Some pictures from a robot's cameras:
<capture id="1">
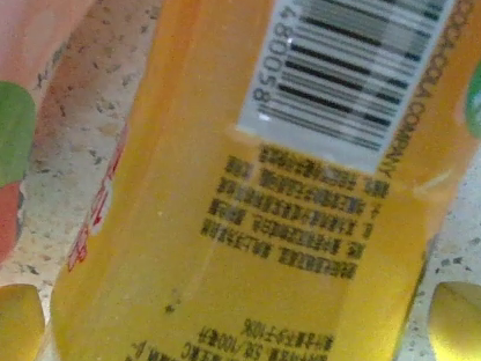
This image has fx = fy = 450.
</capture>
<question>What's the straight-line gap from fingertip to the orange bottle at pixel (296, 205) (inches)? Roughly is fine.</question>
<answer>roughly 2 in</answer>
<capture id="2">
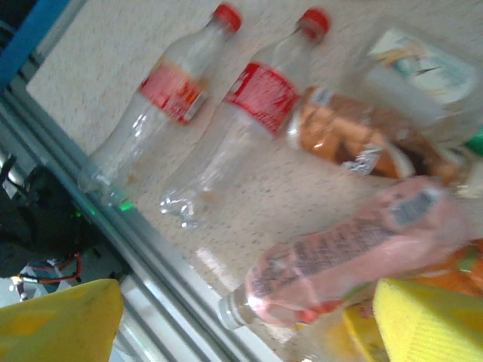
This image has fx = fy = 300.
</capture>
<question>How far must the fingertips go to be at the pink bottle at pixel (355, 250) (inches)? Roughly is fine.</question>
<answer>roughly 6 in</answer>
